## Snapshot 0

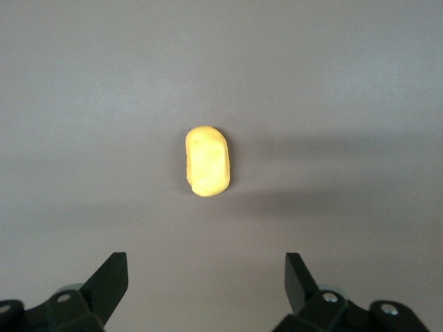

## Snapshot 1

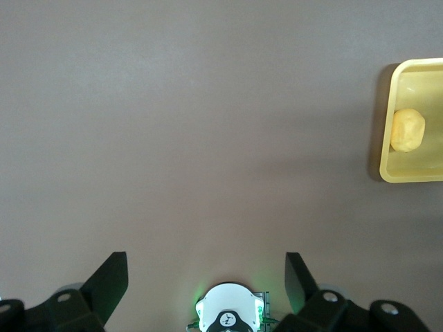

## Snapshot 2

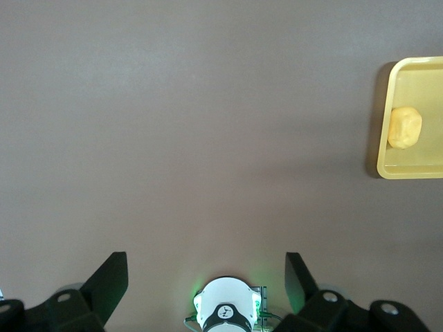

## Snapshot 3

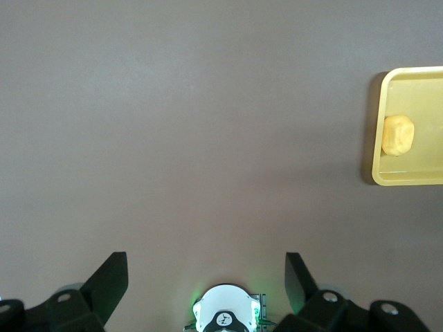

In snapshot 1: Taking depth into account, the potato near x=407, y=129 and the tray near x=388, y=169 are 4 in apart.
